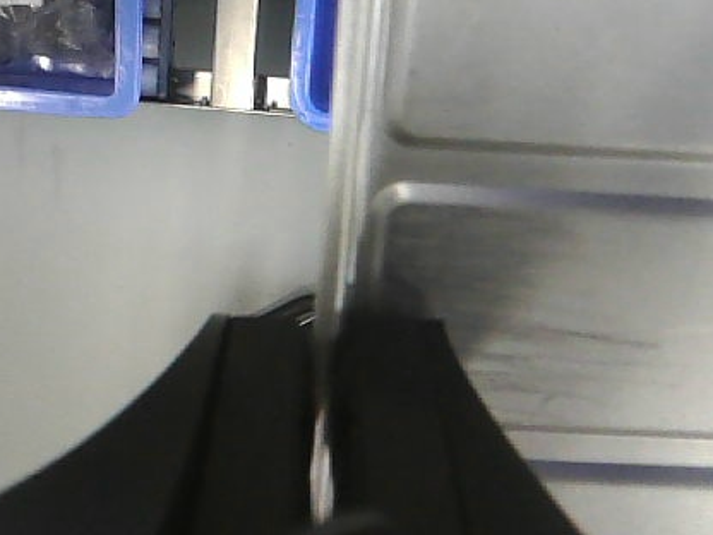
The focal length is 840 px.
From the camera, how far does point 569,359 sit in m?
0.13

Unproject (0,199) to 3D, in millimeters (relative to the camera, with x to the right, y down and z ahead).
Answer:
(-381, -72, 902)

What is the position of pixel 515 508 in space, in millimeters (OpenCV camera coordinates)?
(14, 21, 77)

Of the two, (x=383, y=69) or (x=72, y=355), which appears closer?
(x=383, y=69)

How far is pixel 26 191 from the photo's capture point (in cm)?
90.6

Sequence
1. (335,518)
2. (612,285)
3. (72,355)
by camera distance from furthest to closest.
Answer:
1. (72,355)
2. (612,285)
3. (335,518)

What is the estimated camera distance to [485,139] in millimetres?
120

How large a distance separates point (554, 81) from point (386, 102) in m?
0.02

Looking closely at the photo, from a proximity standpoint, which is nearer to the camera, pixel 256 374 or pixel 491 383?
pixel 256 374

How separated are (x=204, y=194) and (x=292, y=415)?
867mm

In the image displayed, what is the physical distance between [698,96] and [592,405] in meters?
0.05

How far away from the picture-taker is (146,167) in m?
0.92

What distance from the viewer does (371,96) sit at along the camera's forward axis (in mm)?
116

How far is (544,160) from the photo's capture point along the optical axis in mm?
122

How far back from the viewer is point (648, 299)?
13.2 cm

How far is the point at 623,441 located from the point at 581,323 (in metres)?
0.02

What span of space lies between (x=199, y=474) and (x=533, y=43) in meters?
0.07

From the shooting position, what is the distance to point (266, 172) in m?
0.95

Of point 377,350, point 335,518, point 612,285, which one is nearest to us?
point 335,518

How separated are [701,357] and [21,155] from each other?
88.5 cm

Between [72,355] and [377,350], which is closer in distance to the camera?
[377,350]

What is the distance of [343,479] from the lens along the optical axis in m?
0.08

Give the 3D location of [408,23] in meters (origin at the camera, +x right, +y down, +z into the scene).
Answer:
(0.007, -0.033, 0.115)
